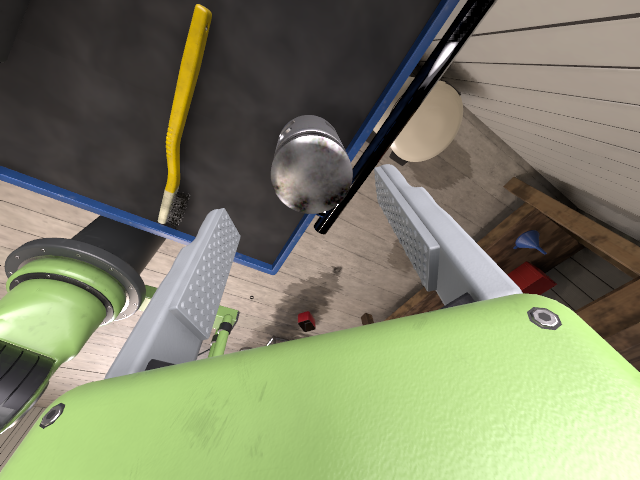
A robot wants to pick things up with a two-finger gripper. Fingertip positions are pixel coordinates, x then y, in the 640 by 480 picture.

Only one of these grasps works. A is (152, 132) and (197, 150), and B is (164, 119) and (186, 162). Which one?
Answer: A

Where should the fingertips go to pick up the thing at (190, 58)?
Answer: [[157, 127], [195, 142]]

